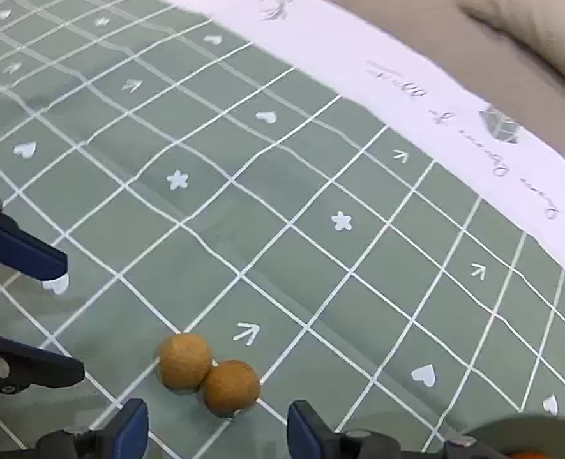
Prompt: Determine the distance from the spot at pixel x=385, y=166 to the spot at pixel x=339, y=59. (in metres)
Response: 0.137

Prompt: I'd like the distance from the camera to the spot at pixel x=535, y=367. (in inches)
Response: 11.2

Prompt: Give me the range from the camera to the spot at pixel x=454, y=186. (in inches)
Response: 14.4

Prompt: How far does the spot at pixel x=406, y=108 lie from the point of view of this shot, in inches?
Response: 16.2

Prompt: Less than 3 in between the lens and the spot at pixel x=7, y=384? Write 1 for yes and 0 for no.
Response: 0

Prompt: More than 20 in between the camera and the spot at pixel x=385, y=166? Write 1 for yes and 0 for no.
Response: 0

